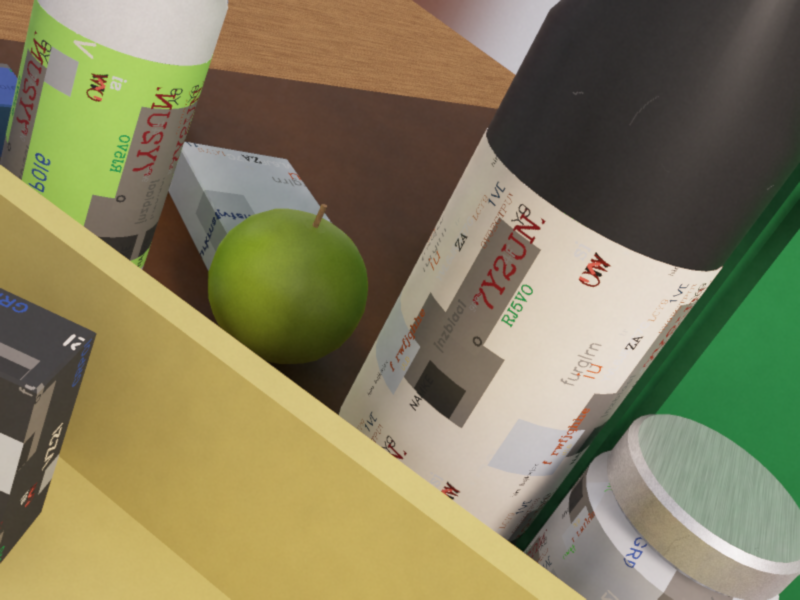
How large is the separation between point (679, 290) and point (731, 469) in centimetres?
6.0

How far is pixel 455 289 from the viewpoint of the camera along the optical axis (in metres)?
0.227

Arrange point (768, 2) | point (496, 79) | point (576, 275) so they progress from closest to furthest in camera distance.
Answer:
point (768, 2), point (576, 275), point (496, 79)

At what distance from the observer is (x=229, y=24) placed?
3700 mm

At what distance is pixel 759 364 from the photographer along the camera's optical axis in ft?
0.871

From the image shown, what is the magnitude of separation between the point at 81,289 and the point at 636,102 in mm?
160

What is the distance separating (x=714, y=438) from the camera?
0.247 m

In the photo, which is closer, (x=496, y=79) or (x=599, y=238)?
(x=599, y=238)

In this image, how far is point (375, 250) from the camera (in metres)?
0.485

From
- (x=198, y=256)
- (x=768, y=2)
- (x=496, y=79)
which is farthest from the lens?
(x=496, y=79)

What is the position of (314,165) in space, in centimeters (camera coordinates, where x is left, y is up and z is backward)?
(5.7, 8.9, -54.8)

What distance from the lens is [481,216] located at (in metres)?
0.220

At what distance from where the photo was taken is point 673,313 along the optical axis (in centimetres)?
22.0

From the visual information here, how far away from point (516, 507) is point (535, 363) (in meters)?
0.056

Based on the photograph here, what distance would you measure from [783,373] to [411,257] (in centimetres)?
26.3

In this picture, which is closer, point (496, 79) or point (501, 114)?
point (501, 114)

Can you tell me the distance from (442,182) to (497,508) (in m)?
0.405

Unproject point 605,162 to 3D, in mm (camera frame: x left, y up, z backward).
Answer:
(-49, 33, -195)

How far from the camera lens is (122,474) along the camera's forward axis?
25.5 centimetres

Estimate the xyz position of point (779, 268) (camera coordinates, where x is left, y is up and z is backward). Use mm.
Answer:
(-113, 9, -246)

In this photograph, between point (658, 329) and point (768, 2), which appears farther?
point (658, 329)

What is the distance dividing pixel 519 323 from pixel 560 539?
0.068m

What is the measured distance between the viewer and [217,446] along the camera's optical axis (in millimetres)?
233
